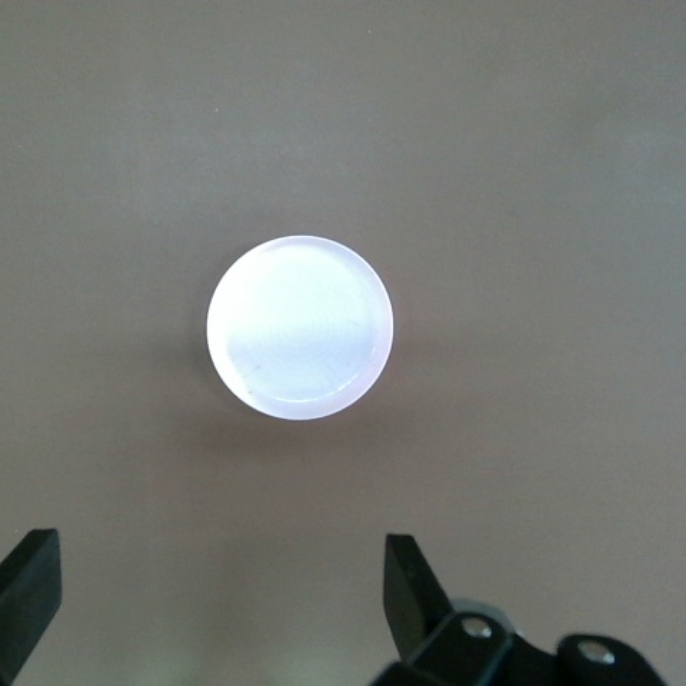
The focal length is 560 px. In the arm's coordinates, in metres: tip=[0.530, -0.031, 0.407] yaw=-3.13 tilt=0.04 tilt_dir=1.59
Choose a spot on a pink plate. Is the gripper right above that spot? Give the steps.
Pink plate: pixel (302, 326)
Spot straight below the gripper: (249, 340)
Gap right in the image ≈ 0.054 m
Gap up in the image ≈ 0.013 m
Image right, in the arm's axes = (cos(yaw), sin(yaw)) = (cos(-3.13), sin(-3.13)) = (-1.000, -0.012)
Image up, in the arm's axes = (-sin(yaw), cos(yaw)) = (0.012, -1.000)
Move = gap right × image right + gap up × image up = 0.054 × (-1.000, -0.012) + 0.013 × (0.012, -1.000) = (-0.054, -0.014) m
Target = tip + move = (0.530, -0.031) + (-0.054, -0.014) = (0.476, -0.045) m
Length of the move = √((-0.054)² + (-0.014)²) = 0.056 m
Lined up (within 0.02 m)? 0.056 ≥ 0.02, so no
